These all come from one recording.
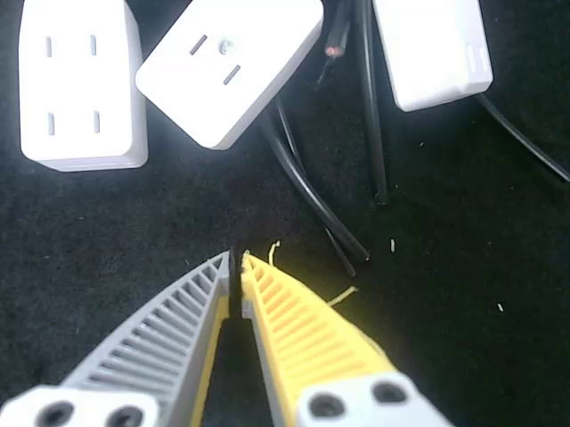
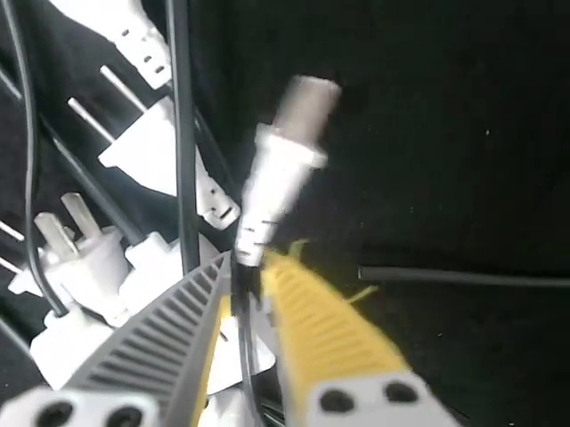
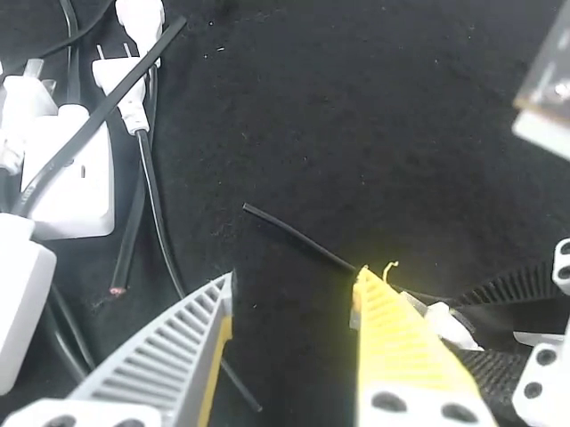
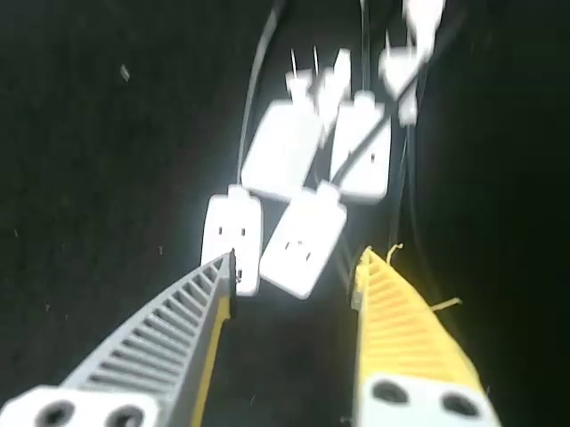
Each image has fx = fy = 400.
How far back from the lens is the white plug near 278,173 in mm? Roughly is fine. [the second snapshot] 114
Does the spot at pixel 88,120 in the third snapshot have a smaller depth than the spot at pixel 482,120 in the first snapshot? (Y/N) N.
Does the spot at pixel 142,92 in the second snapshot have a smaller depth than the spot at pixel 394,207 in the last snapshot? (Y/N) Y.
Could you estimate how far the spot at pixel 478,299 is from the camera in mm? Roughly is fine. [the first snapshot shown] 142
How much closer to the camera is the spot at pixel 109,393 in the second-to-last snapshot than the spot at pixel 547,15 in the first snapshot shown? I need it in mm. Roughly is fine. 71
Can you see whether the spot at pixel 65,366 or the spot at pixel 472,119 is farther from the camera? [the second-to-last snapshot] spot at pixel 472,119
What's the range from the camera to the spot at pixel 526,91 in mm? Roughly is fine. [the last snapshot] 243
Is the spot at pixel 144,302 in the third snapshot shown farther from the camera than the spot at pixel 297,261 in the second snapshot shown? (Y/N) Y.
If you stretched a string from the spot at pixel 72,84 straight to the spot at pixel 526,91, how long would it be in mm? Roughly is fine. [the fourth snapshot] 281
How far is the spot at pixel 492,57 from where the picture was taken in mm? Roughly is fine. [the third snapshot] 285
